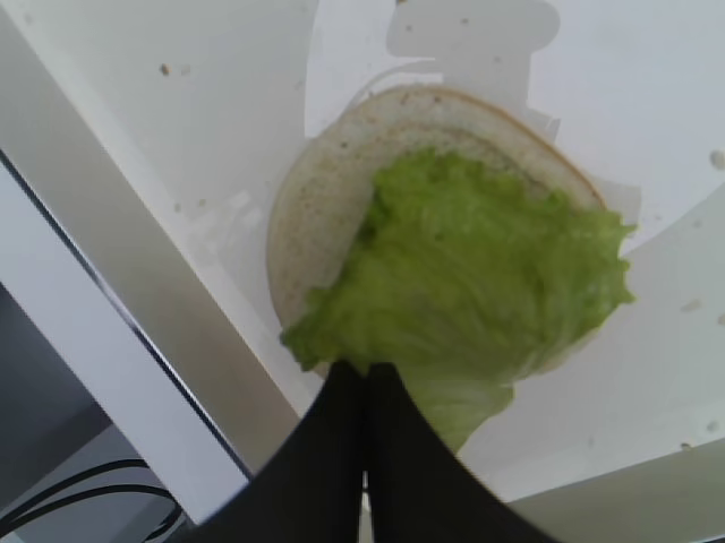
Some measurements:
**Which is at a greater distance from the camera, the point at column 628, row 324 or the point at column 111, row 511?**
The point at column 111, row 511

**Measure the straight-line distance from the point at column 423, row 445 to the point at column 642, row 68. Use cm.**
10.3 cm

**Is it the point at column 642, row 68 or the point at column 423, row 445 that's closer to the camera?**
The point at column 423, row 445

